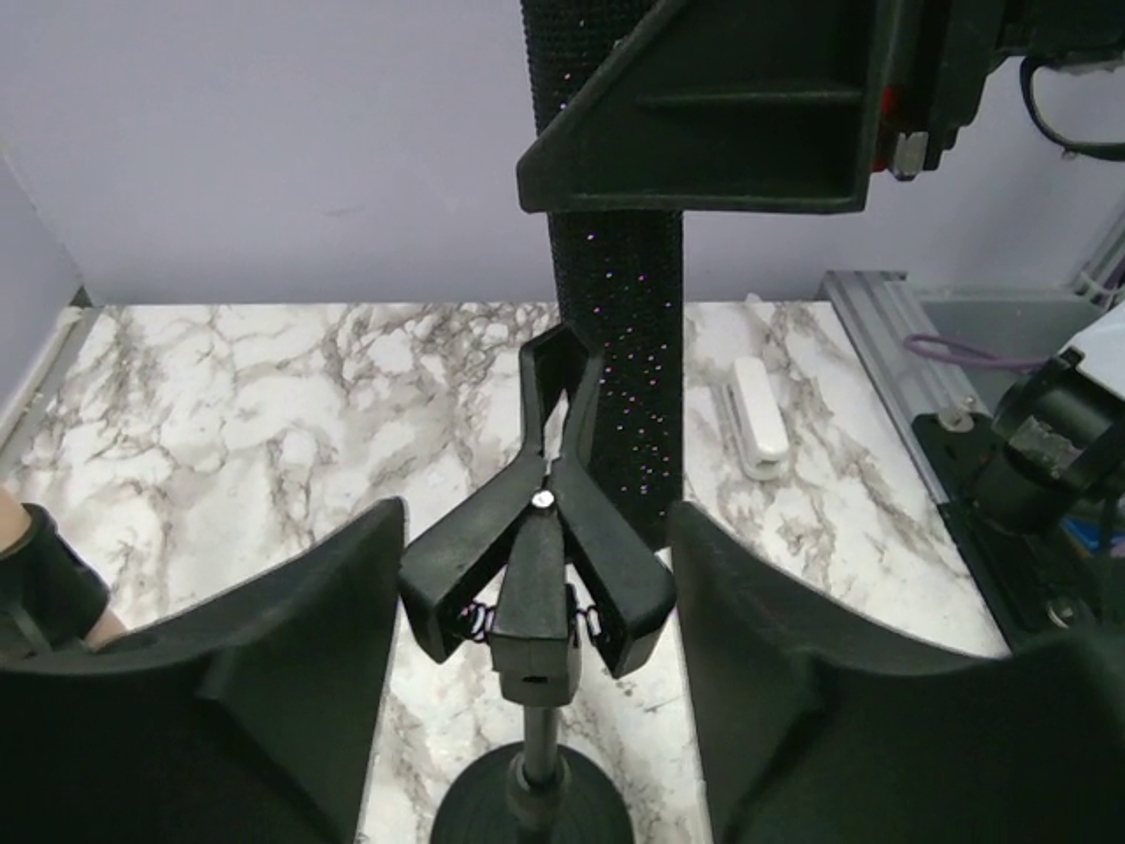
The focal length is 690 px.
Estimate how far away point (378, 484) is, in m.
0.523
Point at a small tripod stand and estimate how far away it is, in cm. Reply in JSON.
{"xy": [540, 517], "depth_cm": 13.1}
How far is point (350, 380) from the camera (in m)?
0.594
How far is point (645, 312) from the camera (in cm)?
20.0
